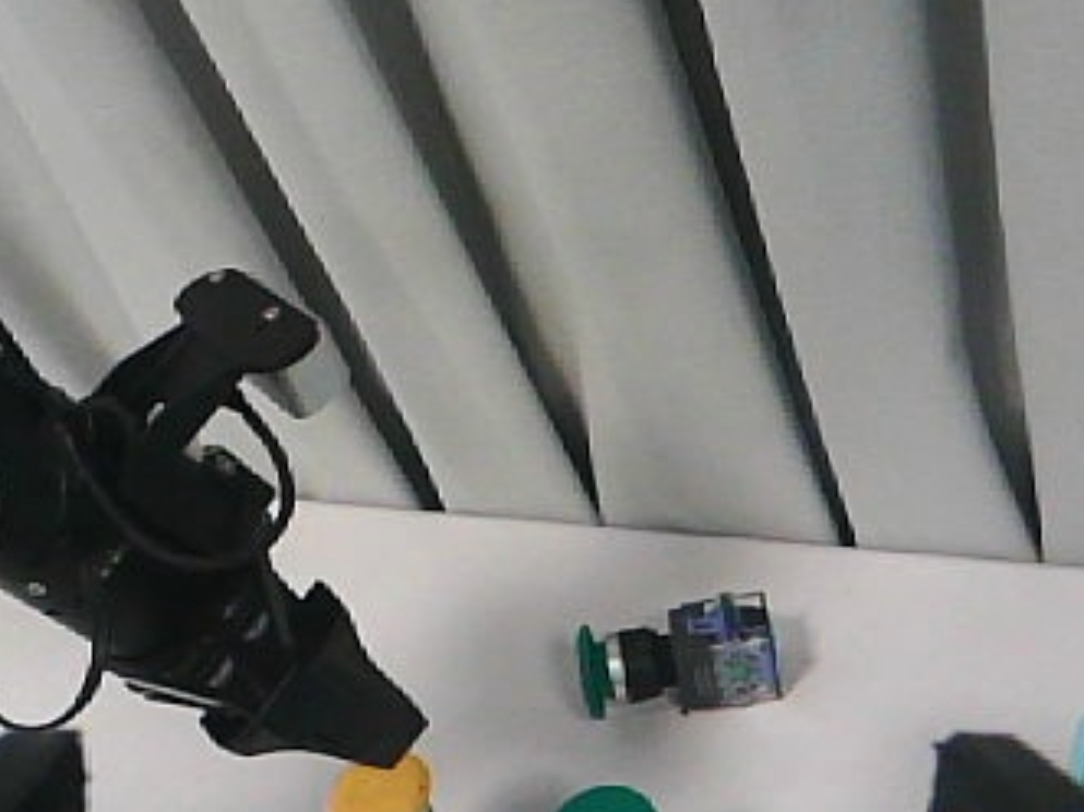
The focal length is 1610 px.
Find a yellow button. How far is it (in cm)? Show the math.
Position in the image: (374, 807)
Edge pixels: (327, 809), (430, 791)
Size in pixels = sqrt((430 - 327)^2 + (809 - 791)^2) = 105 px
Actual size: about 3.7 cm
Distance from the camera = focal length * actual size / size in pixels = 1610 * 3.7 / 105 = 56.7 cm
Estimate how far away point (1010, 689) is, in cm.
60.4
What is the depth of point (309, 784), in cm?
68.2
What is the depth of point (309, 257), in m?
0.733
